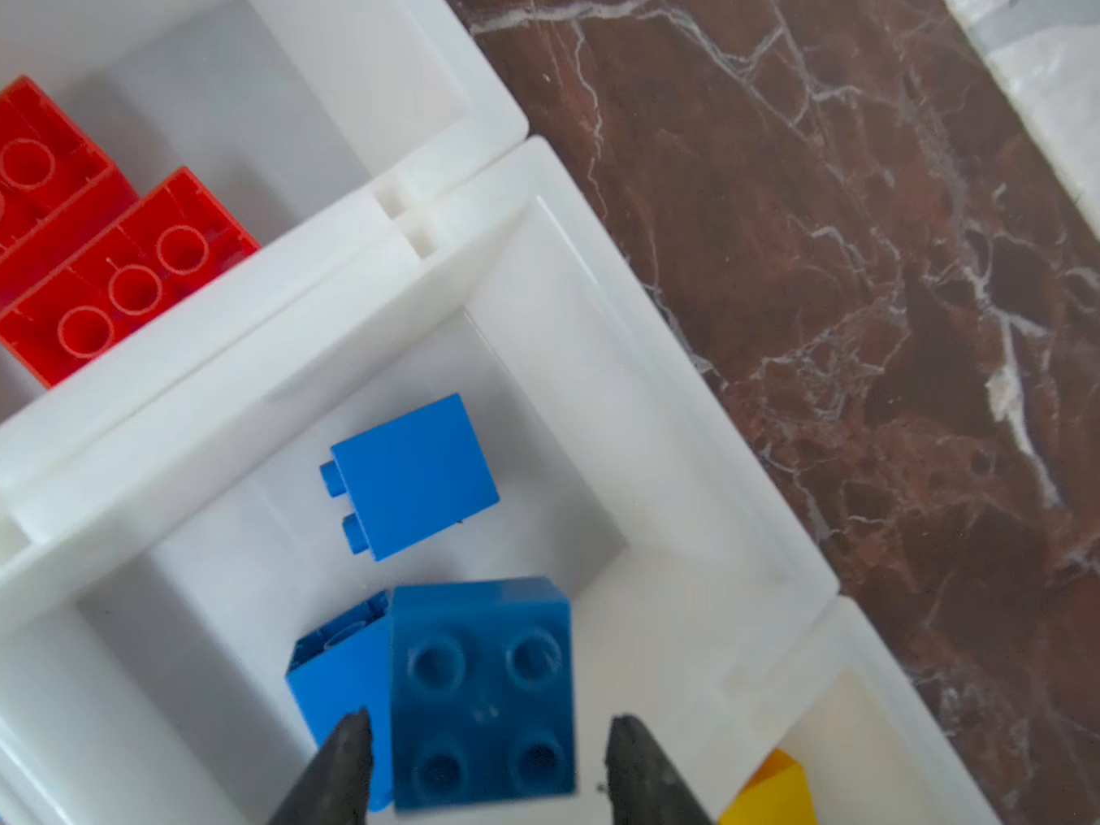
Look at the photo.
Input: From the viewpoint of someone looking back toward the camera, is the red lego at (6, 196) on their right or left?
Options: right | left
Output: right
Input: If the photo were mistakenly rotated 180 degrees and then flipped top-to-bottom, which side of centre would the red lego at (6, 196) be on, right or left?
Options: right | left
Output: right
Input: If the photo were read like a map with north at the top, which of the red lego at (6, 196) or the blue lego at (413, 471) would be further north?
Options: the red lego | the blue lego
Output: the red lego
